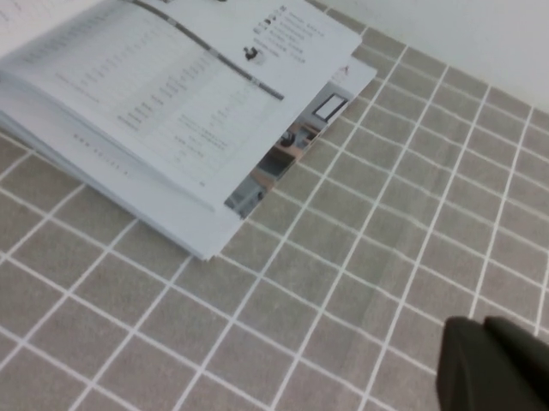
What depth does the camera see pixel (415,92) at? Reply in plain English.

The depth is 52.1 centimetres.

What depth does the camera see pixel (377,342) at? Reply in plain English.

The depth is 35.3 centimetres.

What depth does the camera see pixel (139,267) at? Reply in plain English.

The depth is 34.6 centimetres.

What depth does the camera see pixel (359,388) at? Reply in plain English.

The depth is 33.2 centimetres.

What depth does the camera see pixel (209,233) at? Reply in plain English.

The depth is 36.4 centimetres.

What depth does the camera see pixel (214,116) at? Reply in plain English.

The depth is 42.0 centimetres.

please estimate depth for pixel (101,62)
Reply in plain English.

41.5 centimetres from the camera.

How far is pixel (415,92) away from pixel (359,388)? Reply in plain English.

It's about 31.3 centimetres.

